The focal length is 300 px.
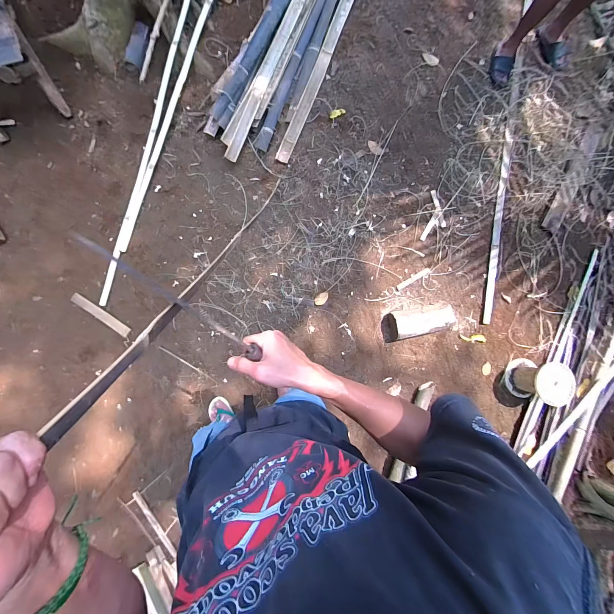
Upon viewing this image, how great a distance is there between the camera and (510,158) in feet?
5.419

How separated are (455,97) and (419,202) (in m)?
0.632

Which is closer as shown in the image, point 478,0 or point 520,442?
point 520,442

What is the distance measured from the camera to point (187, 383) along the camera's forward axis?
142.3cm

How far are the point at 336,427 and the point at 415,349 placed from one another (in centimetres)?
103.2

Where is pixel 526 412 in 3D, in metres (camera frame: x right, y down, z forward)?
(1.049, 0.503, 1.425)

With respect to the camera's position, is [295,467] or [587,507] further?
[587,507]

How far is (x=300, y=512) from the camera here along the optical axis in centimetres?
28.5

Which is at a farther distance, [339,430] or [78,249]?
[78,249]

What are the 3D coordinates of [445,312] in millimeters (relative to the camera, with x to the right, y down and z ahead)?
(660, 25, 1422)

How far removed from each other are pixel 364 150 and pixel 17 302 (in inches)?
73.58

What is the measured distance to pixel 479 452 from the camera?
301 mm

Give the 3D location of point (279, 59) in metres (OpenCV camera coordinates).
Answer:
(-0.141, -1.255, 1.512)

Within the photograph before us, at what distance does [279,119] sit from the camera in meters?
1.532

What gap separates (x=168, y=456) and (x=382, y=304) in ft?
4.074

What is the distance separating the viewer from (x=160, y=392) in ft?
4.647

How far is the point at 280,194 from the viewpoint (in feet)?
5.007

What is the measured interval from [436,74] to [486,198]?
74.0 cm

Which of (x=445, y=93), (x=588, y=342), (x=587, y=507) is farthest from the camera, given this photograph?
(x=445, y=93)

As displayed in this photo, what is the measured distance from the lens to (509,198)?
160.4 centimetres

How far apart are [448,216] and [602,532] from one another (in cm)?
157.0

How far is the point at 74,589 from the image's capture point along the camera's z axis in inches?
10.01

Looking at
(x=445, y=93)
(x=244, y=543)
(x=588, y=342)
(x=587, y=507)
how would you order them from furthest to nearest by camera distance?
(x=445, y=93) → (x=588, y=342) → (x=587, y=507) → (x=244, y=543)
